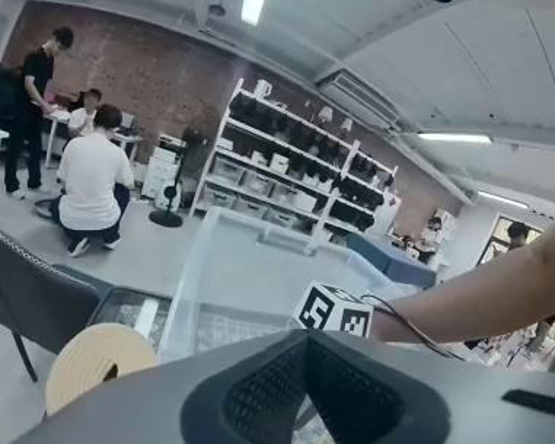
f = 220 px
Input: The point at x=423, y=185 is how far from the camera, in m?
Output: About 4.478 m
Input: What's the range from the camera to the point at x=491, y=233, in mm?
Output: About 4062 mm
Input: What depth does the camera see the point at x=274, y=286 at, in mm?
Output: About 593 mm
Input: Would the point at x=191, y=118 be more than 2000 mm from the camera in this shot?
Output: Yes
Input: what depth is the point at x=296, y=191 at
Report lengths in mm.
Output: About 3405 mm
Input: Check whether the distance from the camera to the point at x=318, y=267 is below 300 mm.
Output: No
